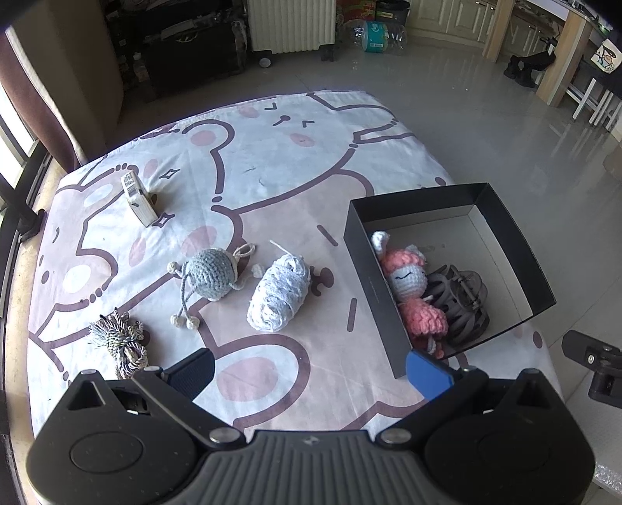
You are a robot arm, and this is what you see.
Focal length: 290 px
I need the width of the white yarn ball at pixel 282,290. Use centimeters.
Just about 4.6 cm.
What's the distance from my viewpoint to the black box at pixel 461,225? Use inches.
About 14.1 in.
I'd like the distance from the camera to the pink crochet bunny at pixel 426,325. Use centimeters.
The pink crochet bunny at pixel 426,325 sits about 23.9 cm away.
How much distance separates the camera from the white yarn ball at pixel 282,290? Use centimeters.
That's 27.3 cm.
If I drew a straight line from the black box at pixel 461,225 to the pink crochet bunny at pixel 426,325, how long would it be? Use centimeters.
About 19.7 cm.
